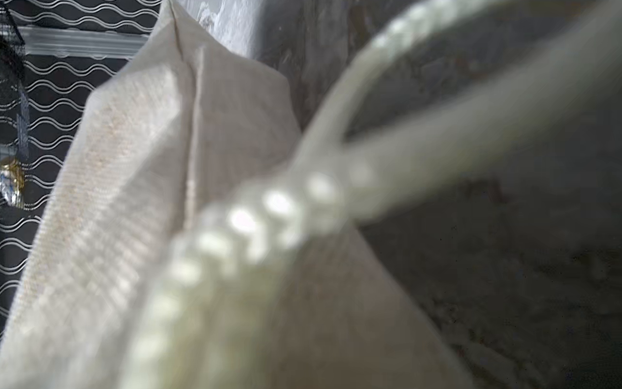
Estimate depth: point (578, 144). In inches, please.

3.4 inches.

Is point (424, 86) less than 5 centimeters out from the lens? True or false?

False.

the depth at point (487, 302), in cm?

10.2 centimeters.

